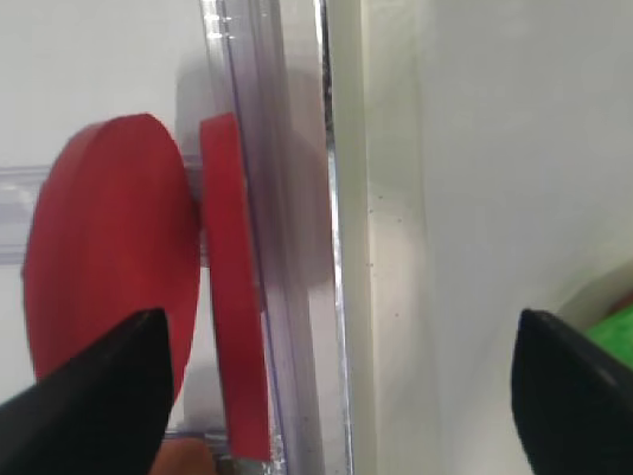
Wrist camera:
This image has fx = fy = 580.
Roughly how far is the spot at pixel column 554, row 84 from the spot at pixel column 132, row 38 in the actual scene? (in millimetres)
About 124 millimetres.
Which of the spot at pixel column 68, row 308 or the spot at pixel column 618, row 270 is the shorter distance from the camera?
The spot at pixel column 68, row 308.
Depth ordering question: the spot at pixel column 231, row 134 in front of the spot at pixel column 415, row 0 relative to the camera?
Yes.
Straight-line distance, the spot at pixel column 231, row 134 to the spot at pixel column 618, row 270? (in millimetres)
About 137 millimetres.
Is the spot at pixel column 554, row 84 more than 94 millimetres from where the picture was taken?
Yes.
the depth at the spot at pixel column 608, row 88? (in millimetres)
About 163 millimetres.
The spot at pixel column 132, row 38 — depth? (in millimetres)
About 170 millimetres.
